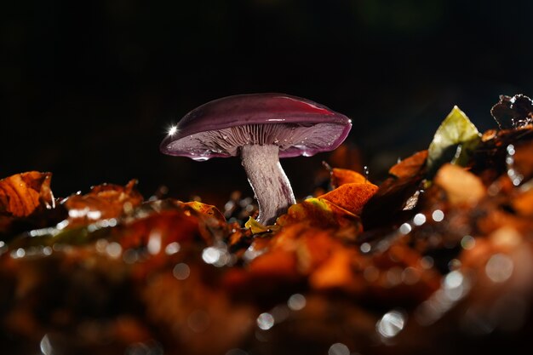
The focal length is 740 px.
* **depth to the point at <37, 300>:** 0.21 m
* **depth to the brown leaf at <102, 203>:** 0.26 m
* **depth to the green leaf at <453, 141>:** 0.28 m
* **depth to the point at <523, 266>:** 0.19 m
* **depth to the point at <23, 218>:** 0.27 m
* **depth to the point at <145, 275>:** 0.22 m
